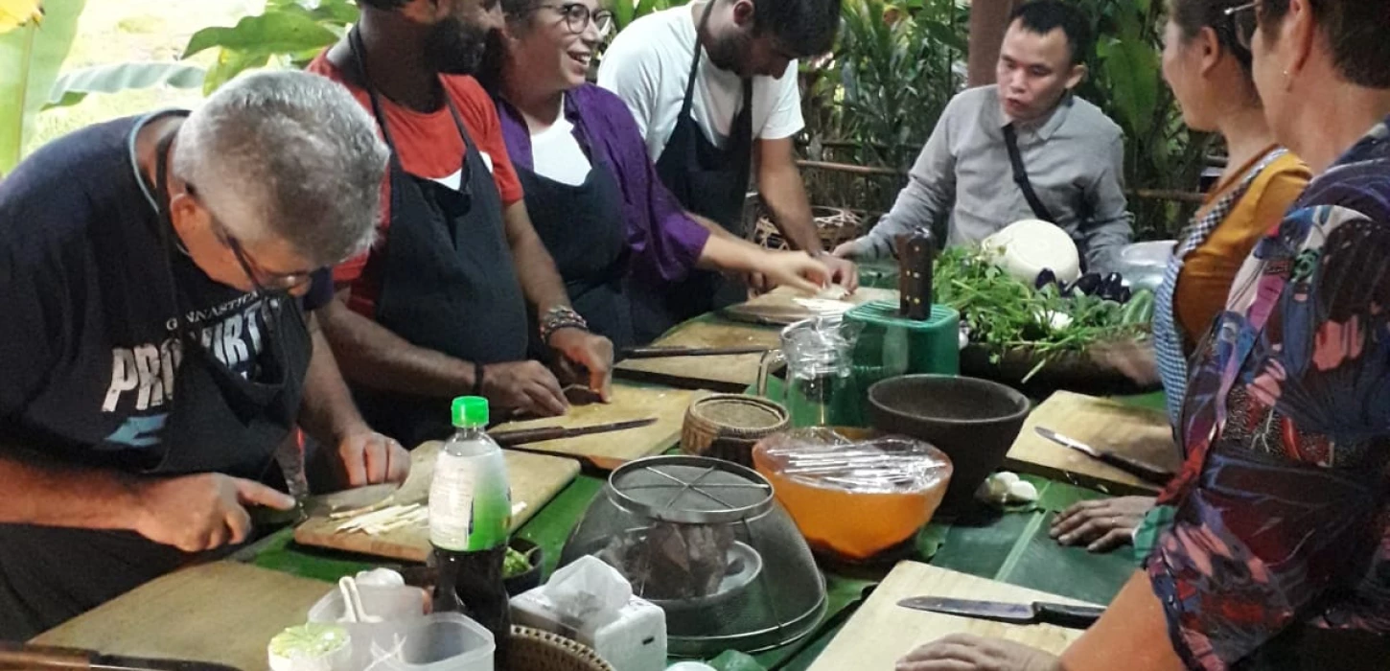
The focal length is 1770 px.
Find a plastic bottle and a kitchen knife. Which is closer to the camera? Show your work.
Plastic bottle: pixel (472, 524), depth ≈ 199.3 cm
Kitchen knife: pixel (1009, 612), depth ≈ 227.5 cm
Depths: 199.3 < 227.5
Answer: plastic bottle
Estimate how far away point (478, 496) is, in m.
1.994
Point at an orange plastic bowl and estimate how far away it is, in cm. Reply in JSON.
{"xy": [851, 507], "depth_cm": 238.3}
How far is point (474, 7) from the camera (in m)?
3.268
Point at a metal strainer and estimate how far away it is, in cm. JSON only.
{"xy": [705, 553], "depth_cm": 221.6}
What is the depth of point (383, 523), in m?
2.505
